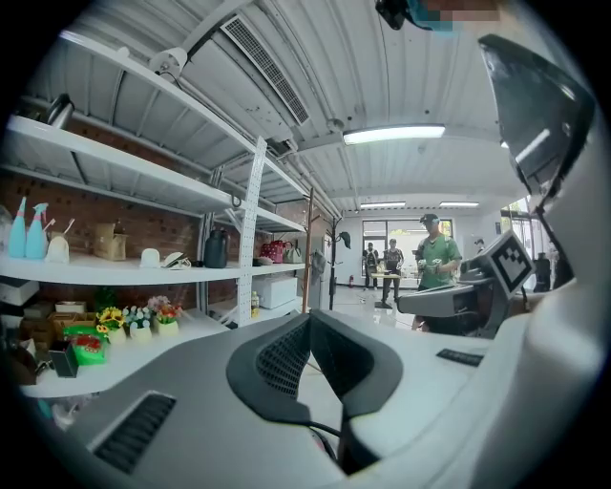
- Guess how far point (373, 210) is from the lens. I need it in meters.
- Maybe 5.022m.
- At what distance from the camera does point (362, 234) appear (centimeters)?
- 502.9cm from the camera.
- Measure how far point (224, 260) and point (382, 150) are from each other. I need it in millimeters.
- approx 2691mm
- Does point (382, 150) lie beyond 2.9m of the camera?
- Nope.
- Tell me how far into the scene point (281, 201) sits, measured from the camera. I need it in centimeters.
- 190.5cm, roughly.
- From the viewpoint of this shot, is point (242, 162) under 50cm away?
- Nope.
